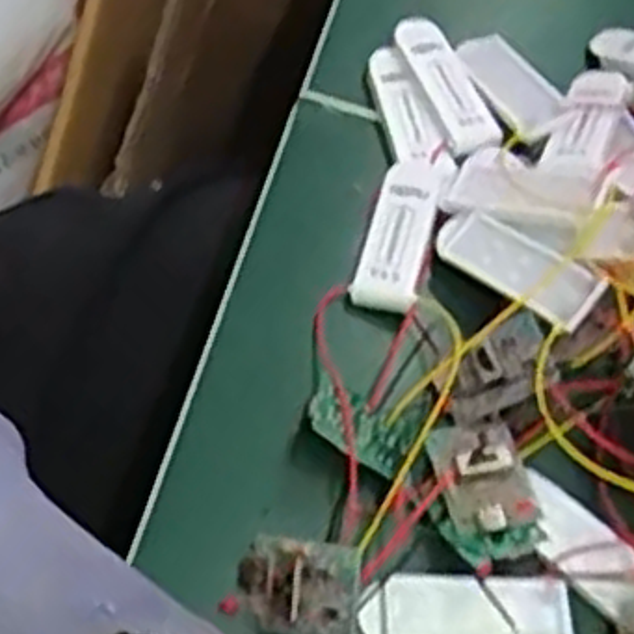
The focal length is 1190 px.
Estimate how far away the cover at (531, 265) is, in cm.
38.2
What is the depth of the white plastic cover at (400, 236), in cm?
40.1
